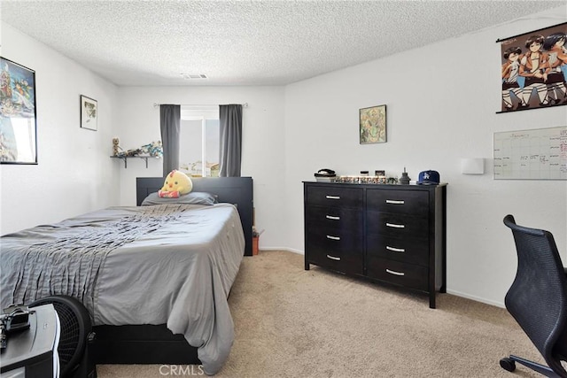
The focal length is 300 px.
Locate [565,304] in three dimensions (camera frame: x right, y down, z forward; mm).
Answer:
(1116, 459, 1187)

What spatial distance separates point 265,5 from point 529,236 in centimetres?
215

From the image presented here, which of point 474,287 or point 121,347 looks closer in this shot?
point 121,347

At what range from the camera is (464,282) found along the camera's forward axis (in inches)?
108

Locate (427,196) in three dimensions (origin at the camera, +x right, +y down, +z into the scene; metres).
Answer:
(1.21, 0.06, 2.52)

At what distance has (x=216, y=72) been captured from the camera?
11.9ft

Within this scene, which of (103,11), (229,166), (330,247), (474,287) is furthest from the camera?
(229,166)

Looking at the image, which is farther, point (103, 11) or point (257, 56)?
point (257, 56)

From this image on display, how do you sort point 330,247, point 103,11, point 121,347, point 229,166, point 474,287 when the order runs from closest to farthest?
point 121,347, point 103,11, point 474,287, point 330,247, point 229,166

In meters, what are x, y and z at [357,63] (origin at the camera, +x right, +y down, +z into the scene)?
(0.84, -1.43, 3.41)

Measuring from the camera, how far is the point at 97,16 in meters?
2.32

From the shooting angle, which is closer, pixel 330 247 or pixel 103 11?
pixel 103 11

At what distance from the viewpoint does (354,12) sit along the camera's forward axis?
7.57 ft

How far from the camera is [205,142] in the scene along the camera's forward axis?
4309 millimetres

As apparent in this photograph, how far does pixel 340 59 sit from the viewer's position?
330 centimetres

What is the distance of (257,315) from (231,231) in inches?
32.4

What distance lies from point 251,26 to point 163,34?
80cm

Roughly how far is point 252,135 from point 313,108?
3.07 ft

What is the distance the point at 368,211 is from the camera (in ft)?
9.52

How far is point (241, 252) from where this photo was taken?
3311mm

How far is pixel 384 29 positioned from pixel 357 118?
106 centimetres

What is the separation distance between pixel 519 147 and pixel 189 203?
10.7 ft

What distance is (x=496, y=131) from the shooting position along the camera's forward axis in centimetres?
253
